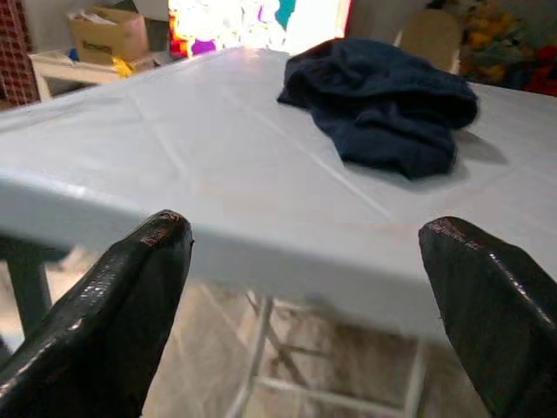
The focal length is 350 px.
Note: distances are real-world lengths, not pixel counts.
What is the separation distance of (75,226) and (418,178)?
240 mm

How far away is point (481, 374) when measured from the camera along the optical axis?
2.96 inches

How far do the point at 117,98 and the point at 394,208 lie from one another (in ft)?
0.922

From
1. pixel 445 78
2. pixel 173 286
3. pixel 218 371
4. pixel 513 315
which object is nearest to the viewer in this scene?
pixel 513 315

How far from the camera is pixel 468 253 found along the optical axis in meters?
0.079

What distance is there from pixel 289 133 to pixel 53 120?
0.193 meters

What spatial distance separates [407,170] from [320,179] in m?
0.077

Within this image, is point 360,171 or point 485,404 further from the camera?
point 360,171

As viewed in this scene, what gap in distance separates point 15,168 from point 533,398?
0.261m

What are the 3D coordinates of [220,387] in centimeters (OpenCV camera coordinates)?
(-14.3, 44.8, 86.2)

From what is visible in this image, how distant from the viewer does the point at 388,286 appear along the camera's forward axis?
0.182m

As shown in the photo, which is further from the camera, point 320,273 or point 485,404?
point 320,273

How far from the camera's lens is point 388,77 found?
0.365 m

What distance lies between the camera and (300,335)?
102.5 centimetres

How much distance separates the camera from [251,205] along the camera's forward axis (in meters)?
0.213

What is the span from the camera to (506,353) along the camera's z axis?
68 mm

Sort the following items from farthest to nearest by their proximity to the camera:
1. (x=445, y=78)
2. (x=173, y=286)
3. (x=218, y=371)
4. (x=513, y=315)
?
(x=218, y=371)
(x=445, y=78)
(x=173, y=286)
(x=513, y=315)

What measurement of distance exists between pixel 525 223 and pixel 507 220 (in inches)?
0.51

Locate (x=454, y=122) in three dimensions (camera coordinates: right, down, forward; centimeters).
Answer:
(17.7, -8.4, 35.1)

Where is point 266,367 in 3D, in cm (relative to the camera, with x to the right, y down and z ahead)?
(-3.1, 42.3, 92.2)

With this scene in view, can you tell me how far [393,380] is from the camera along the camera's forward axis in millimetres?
931

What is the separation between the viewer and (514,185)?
0.303 meters

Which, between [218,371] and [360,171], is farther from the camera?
[218,371]
